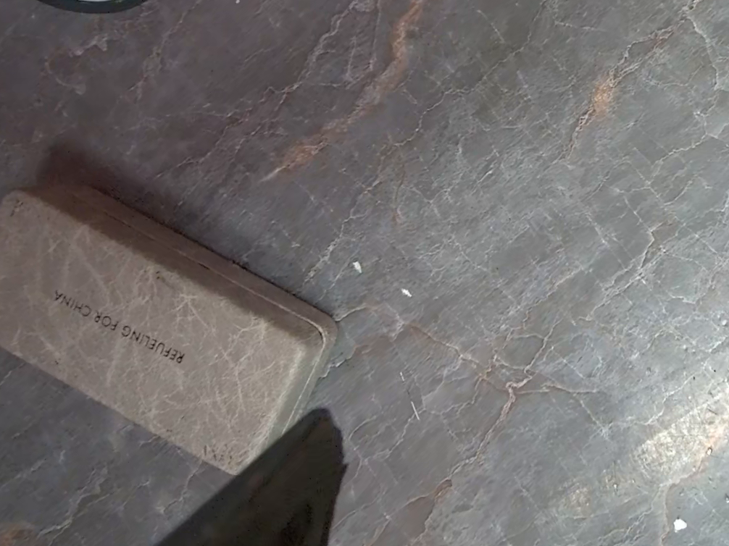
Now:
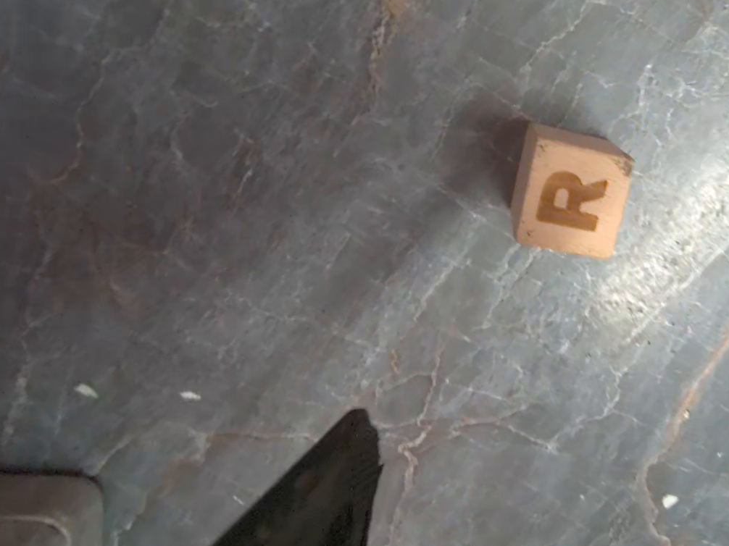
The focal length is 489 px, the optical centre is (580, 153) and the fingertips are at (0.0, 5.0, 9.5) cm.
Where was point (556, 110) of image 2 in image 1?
[672, 192]
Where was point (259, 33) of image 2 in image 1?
[523, 100]
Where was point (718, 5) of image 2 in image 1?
out of view
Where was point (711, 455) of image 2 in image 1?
[722, 498]
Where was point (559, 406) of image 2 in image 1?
[619, 401]
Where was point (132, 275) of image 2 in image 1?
[409, 208]
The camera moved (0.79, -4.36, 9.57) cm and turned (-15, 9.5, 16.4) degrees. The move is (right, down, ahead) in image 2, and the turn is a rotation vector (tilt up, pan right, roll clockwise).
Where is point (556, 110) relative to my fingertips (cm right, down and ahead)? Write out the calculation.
In image 1: (672, 192)
Lens distortion: small, but non-square pixels can throw off triangulation
Depth: about 16.7 cm
Right of the camera = (x - centre x) * depth / focal length = (556 - 580) * 16.7 / 489 = -0.8 cm
Down from the camera = (y - centre y) * depth / focal length = (110 - 153) * 16.7 / 489 = -1.5 cm
Offset = (right, down, depth) - fingertips = (-0.8, -1.5, 16.7) - (0.0, 5.0, 9.5) = (-0.8, -6.5, 7.2) cm
Between the fingers? no
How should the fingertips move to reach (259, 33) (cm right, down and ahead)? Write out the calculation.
In image 1: (523, 100)
Lens distortion: small
Without the rotation = (523, 100) rotated by (15, -9.5, -16.4) degrees = (399, -6)
Disparity in x = 399 - 259 = 140 px
Pixels from centre = 399 - 580 = -181 px
Depth = (focal length * move right - pixels from centre * move ahead) / disparity = (489 * 0.79 - (-181) * 9.57) / 140 = (386.31 - (-1732.17)) / 140 = 2118.48 / 140 = 15.1 cm
Right of the camera: about -9.9 cm
Down from the camera: about -3.5 cm
Offset = (right, down, depth) - fingertips = (-9.9, -3.5, 15.1) - (0.0, 5.0, 9.5) = (-9.9, -8.5, 5.6) cm
Between the fingers? no
